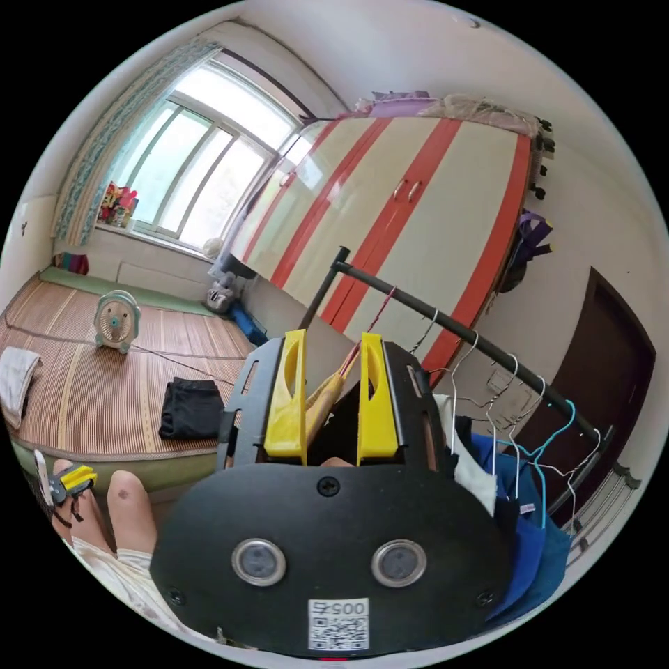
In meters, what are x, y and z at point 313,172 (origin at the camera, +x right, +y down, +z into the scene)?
(-0.172, -1.240, 1.154)

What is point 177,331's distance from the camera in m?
1.231

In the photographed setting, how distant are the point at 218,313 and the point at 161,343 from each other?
3.121ft

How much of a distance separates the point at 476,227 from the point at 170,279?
100.33 inches

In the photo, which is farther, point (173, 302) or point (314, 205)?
point (173, 302)

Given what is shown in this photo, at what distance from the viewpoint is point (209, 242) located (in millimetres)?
1830

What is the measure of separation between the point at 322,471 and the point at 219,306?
2.238 metres

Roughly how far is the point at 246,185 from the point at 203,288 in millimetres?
1403

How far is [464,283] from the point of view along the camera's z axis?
68.6cm

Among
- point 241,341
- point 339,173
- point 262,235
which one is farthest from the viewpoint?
point 241,341

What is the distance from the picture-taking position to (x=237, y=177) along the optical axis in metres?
1.707

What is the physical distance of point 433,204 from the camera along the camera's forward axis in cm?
74.9

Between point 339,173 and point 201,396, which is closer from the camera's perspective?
point 201,396

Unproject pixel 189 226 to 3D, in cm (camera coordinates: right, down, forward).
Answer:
(-168.5, -126.9, 163.5)

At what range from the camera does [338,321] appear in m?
0.909

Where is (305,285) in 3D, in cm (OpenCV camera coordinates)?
(-17.3, -29.4, 105.3)

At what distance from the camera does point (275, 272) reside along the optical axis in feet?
3.899

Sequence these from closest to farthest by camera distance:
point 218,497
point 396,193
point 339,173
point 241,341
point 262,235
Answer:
point 218,497, point 396,193, point 339,173, point 262,235, point 241,341

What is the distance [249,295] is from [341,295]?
1715 millimetres

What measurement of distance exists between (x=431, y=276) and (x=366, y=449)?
852 millimetres

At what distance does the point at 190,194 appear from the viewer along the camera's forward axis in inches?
56.81

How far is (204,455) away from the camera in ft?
2.079

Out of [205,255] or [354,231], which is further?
[205,255]
